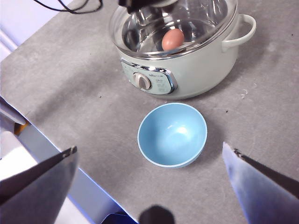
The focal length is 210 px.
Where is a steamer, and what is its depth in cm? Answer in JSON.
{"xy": [187, 65], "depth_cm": 35.3}
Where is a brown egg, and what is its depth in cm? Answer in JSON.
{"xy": [172, 39], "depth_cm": 43.7}
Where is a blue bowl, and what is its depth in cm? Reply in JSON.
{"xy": [172, 134], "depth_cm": 40.4}
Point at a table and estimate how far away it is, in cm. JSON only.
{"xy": [84, 93], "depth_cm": 54.9}
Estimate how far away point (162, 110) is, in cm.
39.5
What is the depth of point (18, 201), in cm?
7.8
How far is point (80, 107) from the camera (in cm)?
52.8
